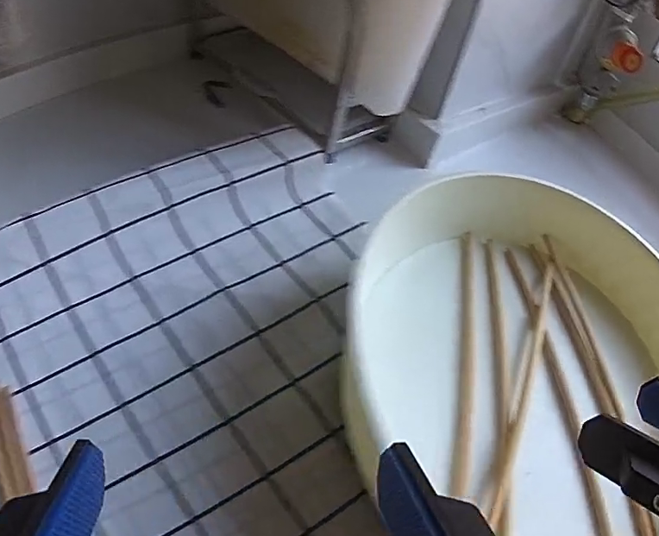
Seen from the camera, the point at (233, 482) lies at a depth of 10.4 in.
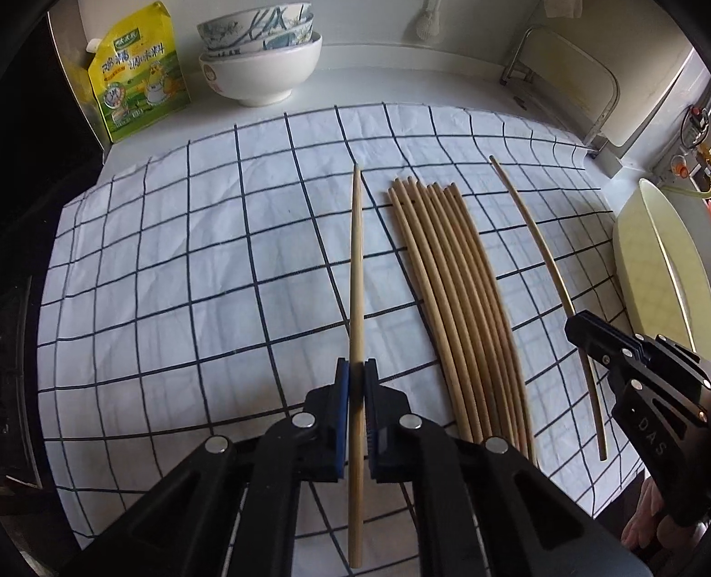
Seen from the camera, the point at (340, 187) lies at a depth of 8.1 in.
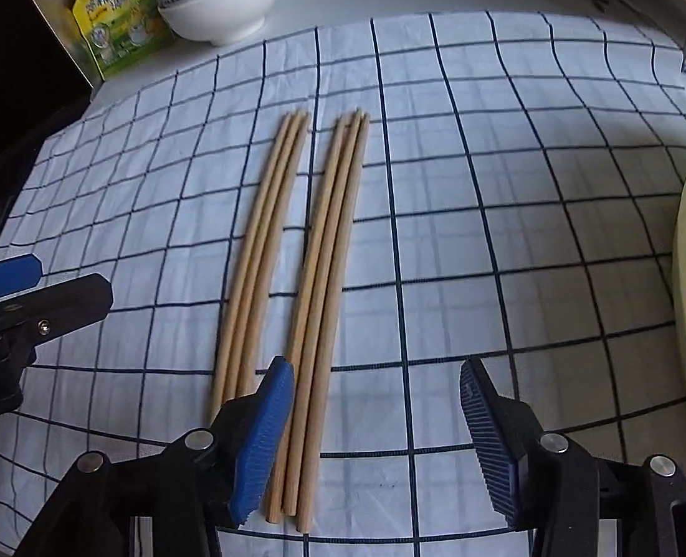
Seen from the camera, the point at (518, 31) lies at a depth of 9.0 in.
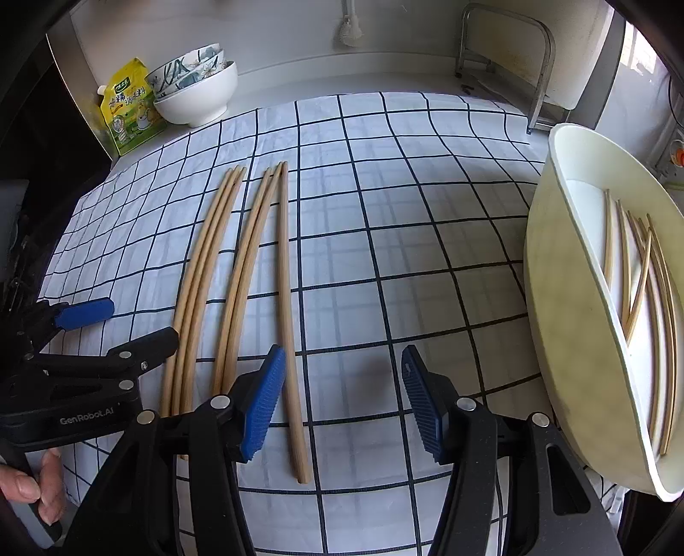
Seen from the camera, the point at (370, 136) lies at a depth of 8.9 in.
